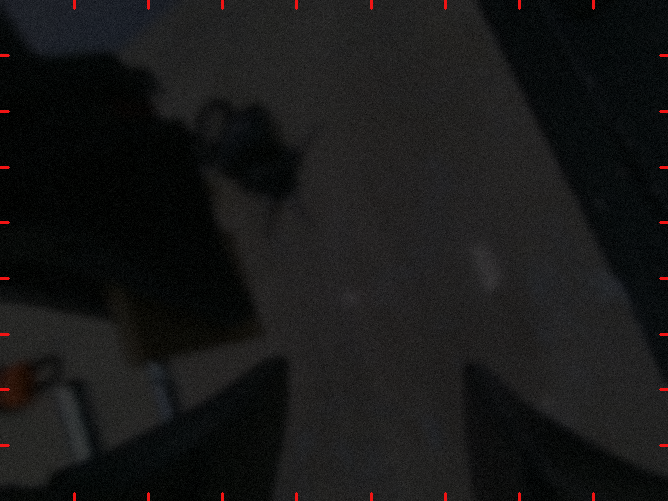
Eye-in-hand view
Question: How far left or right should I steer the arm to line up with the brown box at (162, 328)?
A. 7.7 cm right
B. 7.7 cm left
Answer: B.

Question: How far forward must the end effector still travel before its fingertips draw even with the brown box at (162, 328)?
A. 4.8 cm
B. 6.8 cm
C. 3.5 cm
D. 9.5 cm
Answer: C.

